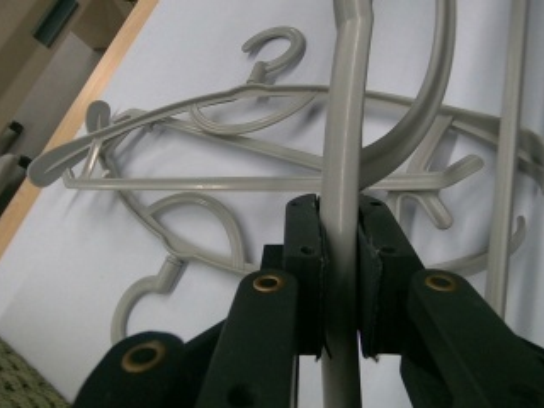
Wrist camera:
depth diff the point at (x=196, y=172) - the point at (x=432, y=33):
5.8 centimetres.
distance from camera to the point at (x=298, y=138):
28.5 centimetres.
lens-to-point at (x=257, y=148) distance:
28.6 centimetres.
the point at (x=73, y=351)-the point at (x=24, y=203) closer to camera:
The point at (x=73, y=351).
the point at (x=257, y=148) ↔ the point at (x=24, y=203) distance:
34.6 centimetres.
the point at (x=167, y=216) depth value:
31.5 centimetres.
